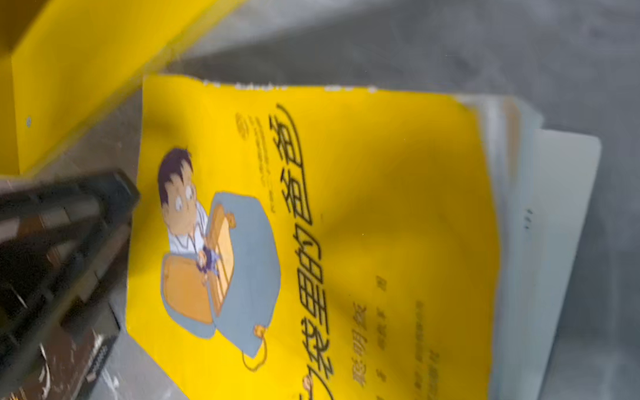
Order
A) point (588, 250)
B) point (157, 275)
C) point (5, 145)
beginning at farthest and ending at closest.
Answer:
point (5, 145), point (157, 275), point (588, 250)

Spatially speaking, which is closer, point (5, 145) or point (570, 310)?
point (570, 310)

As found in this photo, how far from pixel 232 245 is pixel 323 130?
0.070 meters

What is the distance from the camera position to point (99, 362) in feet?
0.904

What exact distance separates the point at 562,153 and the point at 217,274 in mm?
140

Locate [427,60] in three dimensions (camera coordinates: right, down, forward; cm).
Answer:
(3.9, -4.7, 14.3)

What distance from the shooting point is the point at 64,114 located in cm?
30.1

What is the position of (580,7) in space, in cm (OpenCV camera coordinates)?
(7.6, -5.3, 11.5)

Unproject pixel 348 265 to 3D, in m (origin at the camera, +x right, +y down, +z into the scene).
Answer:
(0.009, 0.018, 0.121)

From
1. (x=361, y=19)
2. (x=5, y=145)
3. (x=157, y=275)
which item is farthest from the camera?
(x=5, y=145)

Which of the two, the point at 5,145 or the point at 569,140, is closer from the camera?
the point at 569,140

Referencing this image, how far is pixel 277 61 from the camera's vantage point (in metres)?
0.186

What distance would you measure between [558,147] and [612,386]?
0.212 feet

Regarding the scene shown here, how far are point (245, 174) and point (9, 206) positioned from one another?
8.2 cm

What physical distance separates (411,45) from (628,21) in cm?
6.4

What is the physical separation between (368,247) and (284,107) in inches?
2.11

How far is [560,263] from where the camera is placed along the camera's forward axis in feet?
0.385

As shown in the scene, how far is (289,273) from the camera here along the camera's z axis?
5.61 inches

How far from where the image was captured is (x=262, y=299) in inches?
6.14

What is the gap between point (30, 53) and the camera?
0.343m

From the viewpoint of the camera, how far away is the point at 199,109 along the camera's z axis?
17.8 centimetres

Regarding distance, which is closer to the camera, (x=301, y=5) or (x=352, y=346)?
(x=352, y=346)

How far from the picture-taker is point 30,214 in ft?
0.470
